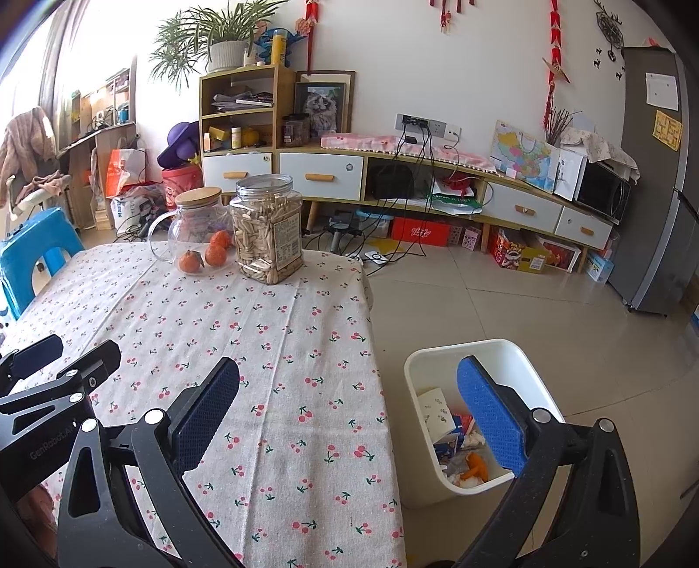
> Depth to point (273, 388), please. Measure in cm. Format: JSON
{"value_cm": 25.4}
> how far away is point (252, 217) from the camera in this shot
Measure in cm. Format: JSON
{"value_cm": 34.4}
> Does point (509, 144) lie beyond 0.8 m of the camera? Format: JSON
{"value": true}
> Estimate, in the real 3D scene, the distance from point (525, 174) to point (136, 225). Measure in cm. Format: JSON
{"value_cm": 227.8}
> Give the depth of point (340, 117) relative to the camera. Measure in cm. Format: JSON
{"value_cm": 115.9}
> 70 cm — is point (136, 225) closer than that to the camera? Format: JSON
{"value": false}
